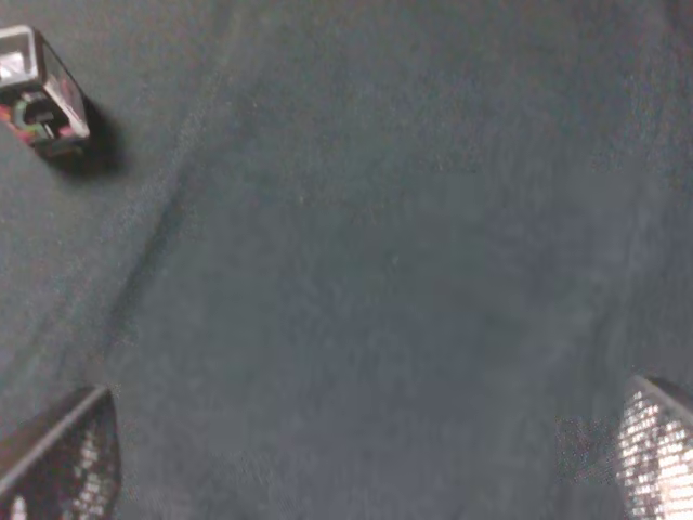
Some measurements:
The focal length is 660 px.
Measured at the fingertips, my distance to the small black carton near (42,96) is 14.1 in.
